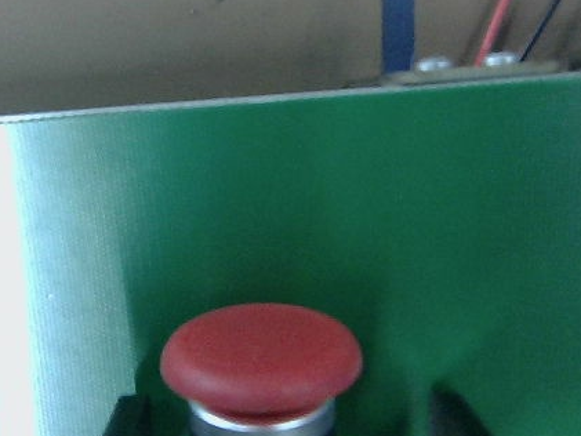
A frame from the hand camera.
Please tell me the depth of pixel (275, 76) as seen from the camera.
About 0.205 meters.

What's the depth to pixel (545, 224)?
About 0.142 meters.

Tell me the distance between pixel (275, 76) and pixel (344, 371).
About 0.109 meters.

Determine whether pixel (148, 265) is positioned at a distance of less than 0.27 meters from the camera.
Yes.

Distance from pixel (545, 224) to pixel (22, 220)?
About 0.114 meters.

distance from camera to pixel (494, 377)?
About 0.150 meters.

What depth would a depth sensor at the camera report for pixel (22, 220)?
About 0.139 meters.

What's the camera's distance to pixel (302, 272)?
About 0.143 meters.

